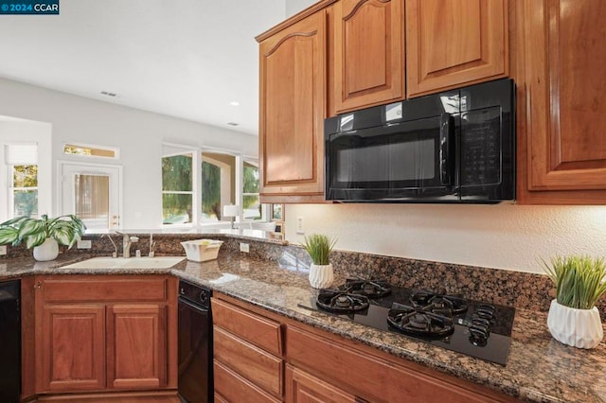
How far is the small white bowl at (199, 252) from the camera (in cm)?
232.2
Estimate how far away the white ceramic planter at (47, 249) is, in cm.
231.2
